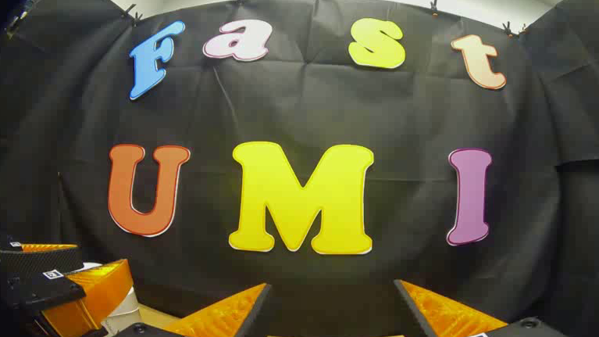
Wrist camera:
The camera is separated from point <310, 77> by 71.9 cm.
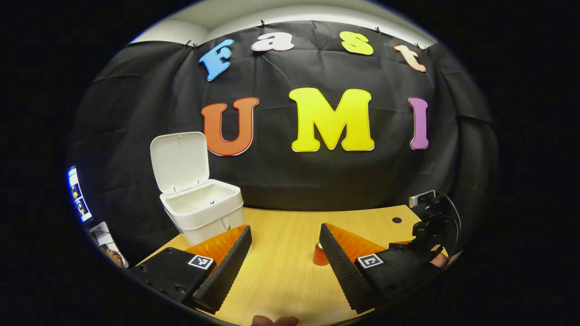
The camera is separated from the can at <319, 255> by 32.5 cm.
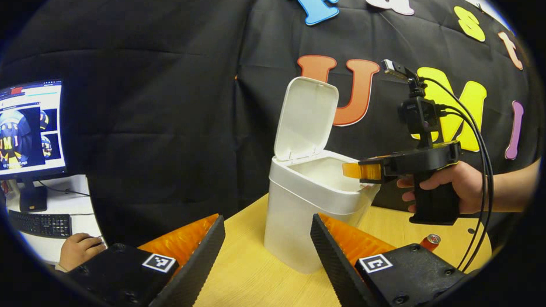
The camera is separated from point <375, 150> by 59.8 cm.
